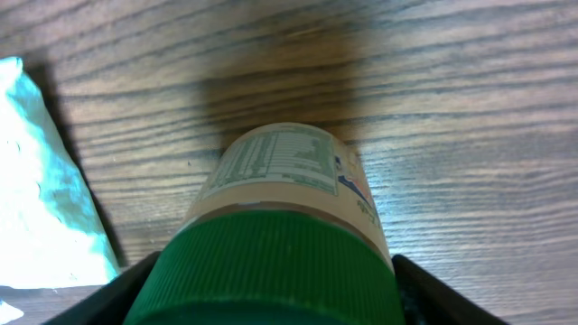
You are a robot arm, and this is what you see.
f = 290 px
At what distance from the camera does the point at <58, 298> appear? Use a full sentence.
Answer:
The z-distance from the camera to the point at <58, 298> is 191 millimetres.
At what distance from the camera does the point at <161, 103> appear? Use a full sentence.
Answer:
The z-distance from the camera to the point at <161, 103> is 123 millimetres.
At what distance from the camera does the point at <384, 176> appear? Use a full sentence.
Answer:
The z-distance from the camera to the point at <384, 176> is 130 millimetres.
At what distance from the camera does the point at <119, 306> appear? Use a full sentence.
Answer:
The z-distance from the camera to the point at <119, 306> is 65 millimetres.
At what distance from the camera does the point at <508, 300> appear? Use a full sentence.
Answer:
The z-distance from the camera to the point at <508, 300> is 158 millimetres.
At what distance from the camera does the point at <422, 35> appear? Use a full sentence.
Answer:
The z-distance from the camera to the point at <422, 35> is 103 millimetres.
